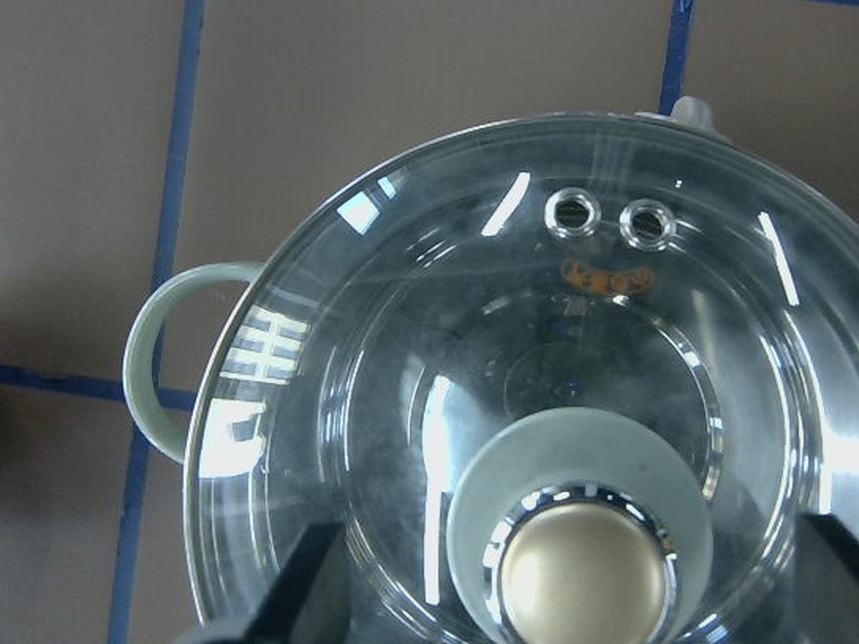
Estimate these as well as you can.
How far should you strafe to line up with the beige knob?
Right by 0.3 cm
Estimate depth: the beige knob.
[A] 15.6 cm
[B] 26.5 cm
[A] 15.6 cm
